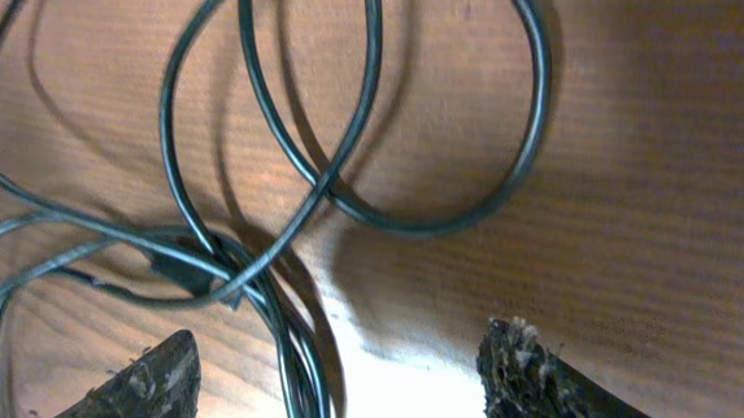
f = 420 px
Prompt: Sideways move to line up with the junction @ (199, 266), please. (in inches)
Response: Left 1.9 inches.

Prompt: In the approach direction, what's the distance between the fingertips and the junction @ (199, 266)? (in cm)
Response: Roughly 6.2 centimeters.

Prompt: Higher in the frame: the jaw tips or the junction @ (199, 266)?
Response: The junction @ (199, 266).

